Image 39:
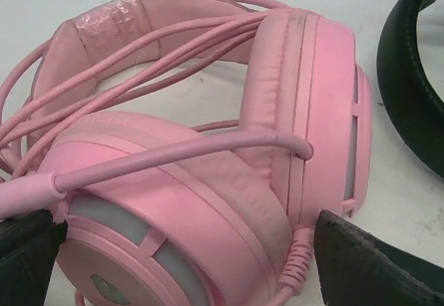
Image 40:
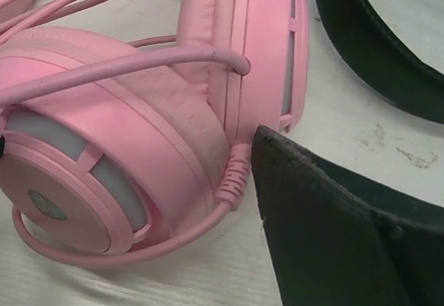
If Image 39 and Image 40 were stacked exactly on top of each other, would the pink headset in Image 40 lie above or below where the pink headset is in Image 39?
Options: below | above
above
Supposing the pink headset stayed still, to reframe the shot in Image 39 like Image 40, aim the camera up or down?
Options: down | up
down
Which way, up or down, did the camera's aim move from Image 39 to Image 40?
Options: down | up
down
